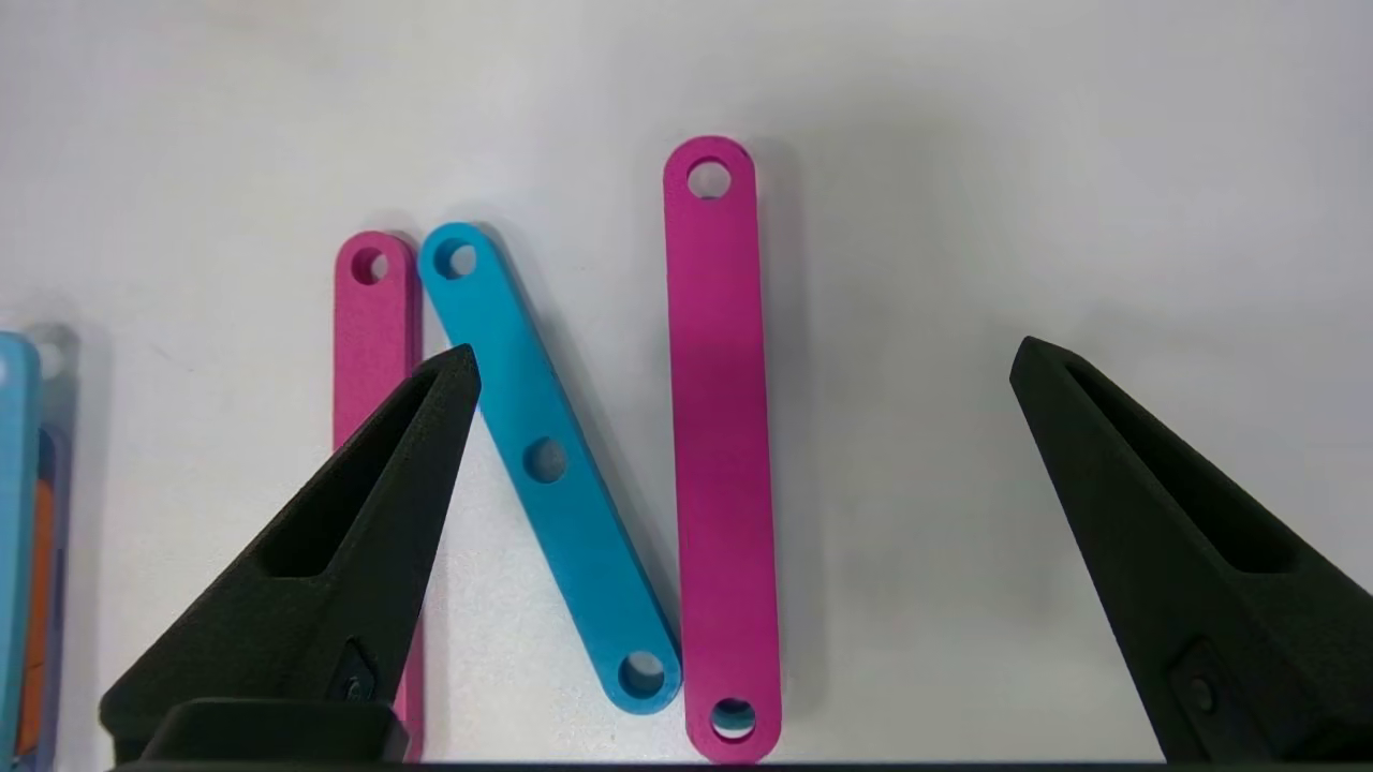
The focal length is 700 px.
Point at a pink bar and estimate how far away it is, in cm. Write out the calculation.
Pixel: (732, 671)
Opposite edges: (676, 452), (768, 447)
Apparent size = √((768 - 676)² + (452 - 447)²) = 92 px
True size ≈ 1.9 cm
Depth = focal length · true size / apparent size = 700 · 1.9 / 92 = 14.5 cm
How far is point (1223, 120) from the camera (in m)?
0.150
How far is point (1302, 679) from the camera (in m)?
0.066
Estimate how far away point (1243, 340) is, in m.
0.146
